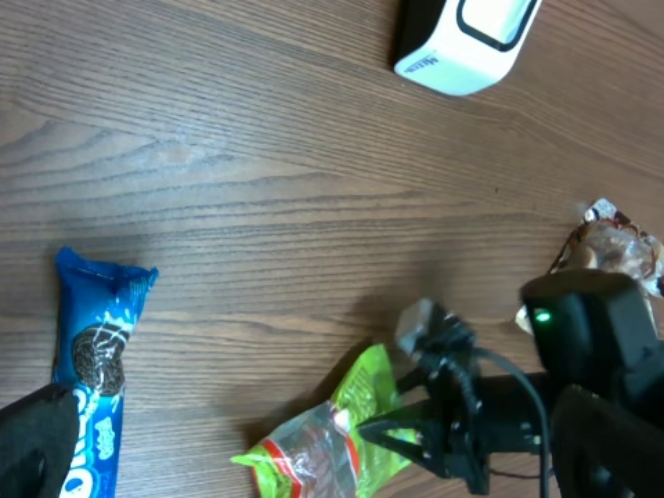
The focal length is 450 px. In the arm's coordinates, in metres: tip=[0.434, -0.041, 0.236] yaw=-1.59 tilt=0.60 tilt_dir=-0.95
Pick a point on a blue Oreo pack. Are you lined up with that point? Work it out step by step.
Blue Oreo pack: at (107, 288)
Spot straight below the gripper: (137, 267)
Error right in the picture: about -0.020 m
Error up in the picture: about -0.010 m
Picture right, in the arm's axes = (cos(yaw), sin(yaw)) = (cos(-1.59), sin(-1.59)) = (-0.019, -1.000)
Picture up, in the arm's axes = (-sin(yaw), cos(yaw)) = (1.000, -0.019)
Move = error right * picture right + error up * picture up = -0.020 * (-0.019, -1.000) + (-0.010) * (1.000, -0.019) = (-0.010, 0.020) m
New position = tip + move = (0.434, -0.041) + (-0.010, 0.020) = (0.424, -0.021) m
Length of the move = sqrt((-0.010)^2 + 0.020^2) = 0.022 m
Lined up (within 0.02 m)? 0.022 >= 0.02, so no
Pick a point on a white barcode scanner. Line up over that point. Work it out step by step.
White barcode scanner: at (461, 35)
Spot straight below the gripper: (137, 267)
Error right in the picture: about 0.229 m
Error up in the picture: about 0.172 m
Picture right, in the arm's axes = (cos(yaw), sin(yaw)) = (cos(-1.59), sin(-1.59)) = (-0.019, -1.000)
Picture up, in the arm's axes = (-sin(yaw), cos(yaw)) = (1.000, -0.019)
Move = error right * picture right + error up * picture up = 0.229 * (-0.019, -1.000) + 0.172 * (1.000, -0.019) = (0.168, -0.232) m
New position = tip + move = (0.434, -0.041) + (0.168, -0.232) = (0.602, -0.273) m
Length of the move = sqrt(0.168^2 + (-0.232)^2) = 0.286 m
Lined up before the move (within 0.02 m)? 0.286 >= 0.02, so no
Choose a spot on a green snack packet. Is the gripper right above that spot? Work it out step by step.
Green snack packet: at (313, 461)
Spot straight below the gripper: (137, 267)
Error right in the picture: about 0.128 m
Error up in the picture: about -0.166 m
Picture right, in the arm's axes = (cos(yaw), sin(yaw)) = (cos(-1.59), sin(-1.59)) = (-0.019, -1.000)
Picture up, in the arm's axes = (-sin(yaw), cos(yaw)) = (1.000, -0.019)
Move = error right * picture right + error up * picture up = 0.128 * (-0.019, -1.000) + (-0.166) * (1.000, -0.019) = (-0.168, -0.125) m
New position = tip + move = (0.434, -0.041) + (-0.168, -0.125) = (0.266, -0.166) m
Length of the move = sqrt((-0.168)^2 + (-0.125)^2) = 0.209 m
Lined up (within 0.02 m)? 0.209 >= 0.02, so no
